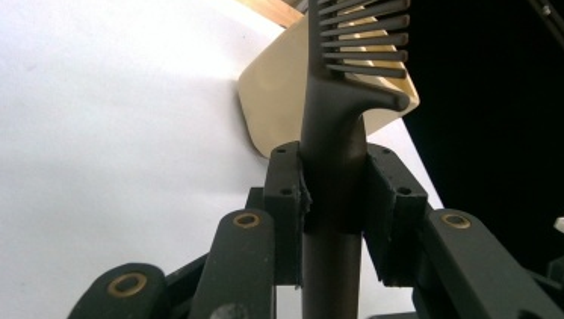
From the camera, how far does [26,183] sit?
0.144 metres

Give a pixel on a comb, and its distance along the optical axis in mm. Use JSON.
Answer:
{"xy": [333, 120], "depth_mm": 90}

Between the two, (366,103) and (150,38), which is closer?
(366,103)

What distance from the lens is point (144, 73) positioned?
0.717 ft

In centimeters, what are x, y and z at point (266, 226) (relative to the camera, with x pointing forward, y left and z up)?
(7.2, 0.3, -1.5)

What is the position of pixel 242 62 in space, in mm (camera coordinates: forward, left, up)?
(307, 36, 89)

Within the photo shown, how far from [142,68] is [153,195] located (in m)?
0.090

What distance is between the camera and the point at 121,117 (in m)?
0.191

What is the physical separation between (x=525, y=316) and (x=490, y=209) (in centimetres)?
123.3

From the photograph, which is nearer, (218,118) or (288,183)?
(288,183)

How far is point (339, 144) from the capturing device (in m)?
0.092

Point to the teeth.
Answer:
(369, 27)

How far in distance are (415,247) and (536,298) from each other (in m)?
0.031

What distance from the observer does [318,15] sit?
0.306ft

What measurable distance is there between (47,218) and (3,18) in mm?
107

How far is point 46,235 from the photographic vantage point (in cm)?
13.9

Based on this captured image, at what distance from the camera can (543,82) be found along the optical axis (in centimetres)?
99.6

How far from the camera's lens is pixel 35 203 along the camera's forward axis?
14.2cm
